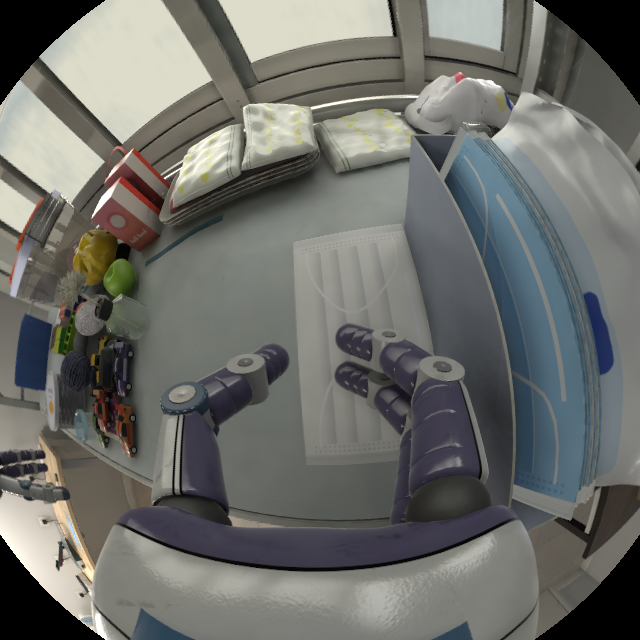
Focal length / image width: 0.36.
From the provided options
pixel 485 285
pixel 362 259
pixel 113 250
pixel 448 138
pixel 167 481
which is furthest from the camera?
pixel 113 250

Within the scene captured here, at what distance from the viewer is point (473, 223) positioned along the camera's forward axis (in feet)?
0.33

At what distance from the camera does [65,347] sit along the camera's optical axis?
0.803 feet

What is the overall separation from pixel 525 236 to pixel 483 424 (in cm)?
8.3

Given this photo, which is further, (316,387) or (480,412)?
(316,387)

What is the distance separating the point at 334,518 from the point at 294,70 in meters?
0.63

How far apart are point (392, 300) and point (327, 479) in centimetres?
14.9

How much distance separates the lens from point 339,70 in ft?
0.81

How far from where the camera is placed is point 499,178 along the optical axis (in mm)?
70

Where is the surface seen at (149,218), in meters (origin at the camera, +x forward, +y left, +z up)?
(0.261, 0.258, 0.154)

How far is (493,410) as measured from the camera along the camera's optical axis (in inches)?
2.75

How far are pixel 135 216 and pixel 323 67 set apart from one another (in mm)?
412

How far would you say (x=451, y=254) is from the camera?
100 mm

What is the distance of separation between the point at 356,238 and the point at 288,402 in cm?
15.2

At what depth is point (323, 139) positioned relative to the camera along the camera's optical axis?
9.44 inches

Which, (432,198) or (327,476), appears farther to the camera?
(327,476)

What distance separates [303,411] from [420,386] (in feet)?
0.39

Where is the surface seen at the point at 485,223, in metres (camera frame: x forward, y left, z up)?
(0.090, -0.084, 0.049)

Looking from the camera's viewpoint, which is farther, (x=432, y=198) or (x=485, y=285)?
(x=432, y=198)

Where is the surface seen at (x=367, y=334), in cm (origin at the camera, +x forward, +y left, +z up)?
(10.8, -2.2, -0.7)

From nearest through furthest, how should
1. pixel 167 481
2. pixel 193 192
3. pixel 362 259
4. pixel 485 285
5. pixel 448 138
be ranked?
pixel 167 481 < pixel 485 285 < pixel 448 138 < pixel 362 259 < pixel 193 192

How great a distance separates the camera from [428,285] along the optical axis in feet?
0.50

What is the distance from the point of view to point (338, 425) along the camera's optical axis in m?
0.16
